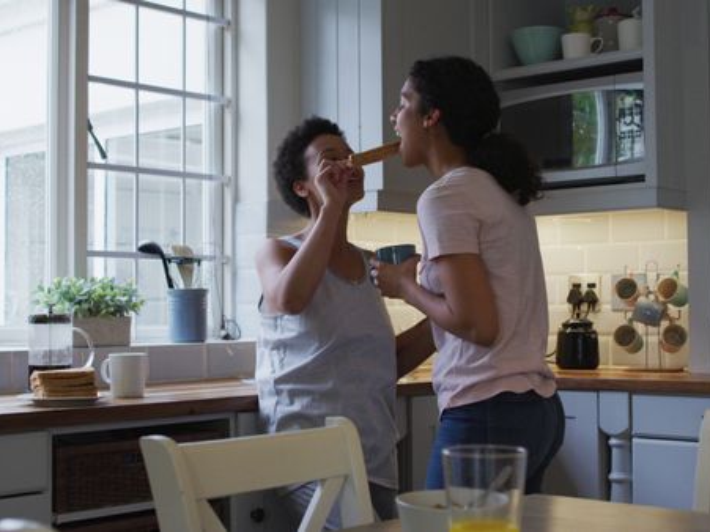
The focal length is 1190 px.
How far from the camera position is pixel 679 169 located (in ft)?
12.4

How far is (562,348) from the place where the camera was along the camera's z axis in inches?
159

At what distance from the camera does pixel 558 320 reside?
435cm

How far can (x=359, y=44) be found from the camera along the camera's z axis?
3.85 m

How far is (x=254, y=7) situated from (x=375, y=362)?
178 cm

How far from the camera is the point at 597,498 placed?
3507mm

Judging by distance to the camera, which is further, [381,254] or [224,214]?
[224,214]

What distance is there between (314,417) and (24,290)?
1228mm

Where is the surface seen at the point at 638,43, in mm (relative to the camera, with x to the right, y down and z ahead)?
(924, -726, 3877)

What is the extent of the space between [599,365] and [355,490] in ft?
8.20

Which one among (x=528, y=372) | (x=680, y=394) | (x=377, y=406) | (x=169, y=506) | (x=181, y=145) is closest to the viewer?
(x=169, y=506)

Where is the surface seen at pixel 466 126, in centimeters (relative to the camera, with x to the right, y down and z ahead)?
(21, -27, 227)

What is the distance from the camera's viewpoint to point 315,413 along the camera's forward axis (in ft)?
8.75

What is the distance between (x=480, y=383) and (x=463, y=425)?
84mm

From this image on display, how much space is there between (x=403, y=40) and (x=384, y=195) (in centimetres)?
52

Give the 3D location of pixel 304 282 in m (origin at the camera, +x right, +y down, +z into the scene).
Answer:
(-0.11, 0.04, 2.59)

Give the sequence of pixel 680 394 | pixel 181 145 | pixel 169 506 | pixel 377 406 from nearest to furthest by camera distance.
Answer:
pixel 169 506 < pixel 377 406 < pixel 680 394 < pixel 181 145

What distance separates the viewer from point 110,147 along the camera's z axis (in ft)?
12.3

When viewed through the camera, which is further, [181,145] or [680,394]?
[181,145]

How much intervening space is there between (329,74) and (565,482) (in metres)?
1.52

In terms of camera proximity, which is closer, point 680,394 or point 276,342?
point 276,342

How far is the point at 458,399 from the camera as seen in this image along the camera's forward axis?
215 centimetres

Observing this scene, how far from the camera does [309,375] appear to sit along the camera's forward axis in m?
2.66
